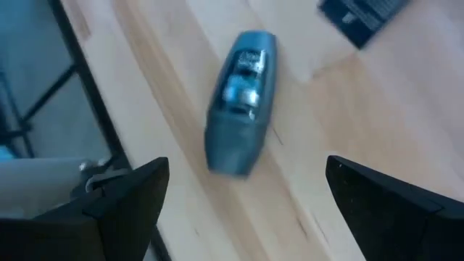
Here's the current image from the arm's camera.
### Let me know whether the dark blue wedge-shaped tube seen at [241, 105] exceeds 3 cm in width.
yes

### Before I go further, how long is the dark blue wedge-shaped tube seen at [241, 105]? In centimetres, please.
11.1

